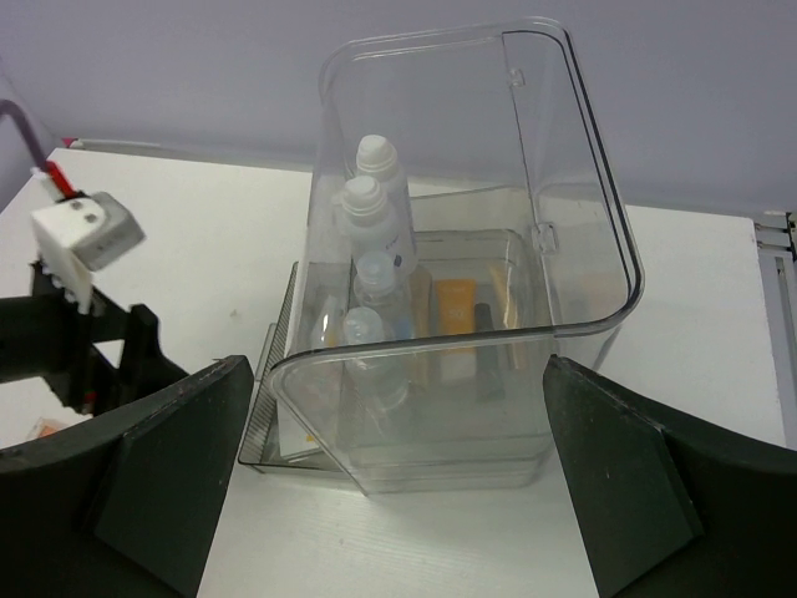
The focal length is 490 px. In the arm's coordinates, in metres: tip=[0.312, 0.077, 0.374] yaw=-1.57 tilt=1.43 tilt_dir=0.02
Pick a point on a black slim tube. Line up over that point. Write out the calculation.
Black slim tube: pixel (488, 361)
Going straight down, the gripper lands at: (443, 535)
Error right in the image ≈ 0.035 m
Error up in the image ≈ 0.036 m
Image right, in the arm's axes = (cos(yaw), sin(yaw)) = (cos(-1.57), sin(-1.57)) = (0.001, -1.000)
Image up, in the arm's axes = (-sin(yaw), cos(yaw)) = (1.000, 0.001)
Move = error right × image right + error up × image up = 0.035 × (0.001, -1.000) + 0.036 × (1.000, 0.001) = (0.036, -0.035) m
Target = tip + move = (0.312, 0.077) + (0.036, -0.035) = (0.348, 0.042) m
Distance to move = √(0.036² + (-0.035)²) = 0.050 m
Already lined up (within 0.02 m)? 0.050 ≥ 0.02, so no
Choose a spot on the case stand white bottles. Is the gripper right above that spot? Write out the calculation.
Case stand white bottles: pixel (369, 212)
Going straight down, the gripper lands at: (443, 535)
Error right in the image ≈ -0.034 m
Error up in the image ≈ 0.181 m
Image right, in the arm's axes = (cos(yaw), sin(yaw)) = (cos(-1.57), sin(-1.57)) = (0.001, -1.000)
Image up, in the arm's axes = (-sin(yaw), cos(yaw)) = (1.000, 0.001)
Move = error right × image right + error up × image up = -0.034 × (0.001, -1.000) + 0.181 × (1.000, 0.001) = (0.181, 0.034) m
Target = tip + move = (0.312, 0.077) + (0.181, 0.034) = (0.493, 0.111) m
Distance to move = √(0.181² + 0.034²) = 0.184 m
Lined up (within 0.02 m)? 0.184 ≥ 0.02, so no
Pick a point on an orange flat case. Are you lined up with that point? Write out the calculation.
Orange flat case: pixel (455, 312)
Going straight down, the gripper lands at: (443, 535)
Error right in the image ≈ 0.025 m
Error up in the image ≈ 0.198 m
Image right, in the arm's axes = (cos(yaw), sin(yaw)) = (cos(-1.57), sin(-1.57)) = (0.001, -1.000)
Image up, in the arm's axes = (-sin(yaw), cos(yaw)) = (1.000, 0.001)
Move = error right × image right + error up × image up = 0.025 × (0.001, -1.000) + 0.198 × (1.000, 0.001) = (0.198, -0.025) m
Target = tip + move = (0.312, 0.077) + (0.198, -0.025) = (0.510, 0.052) m
Distance to move = √(0.198² + (-0.025)²) = 0.200 m
Lined up (within 0.02 m)? 0.200 ≥ 0.02, so no
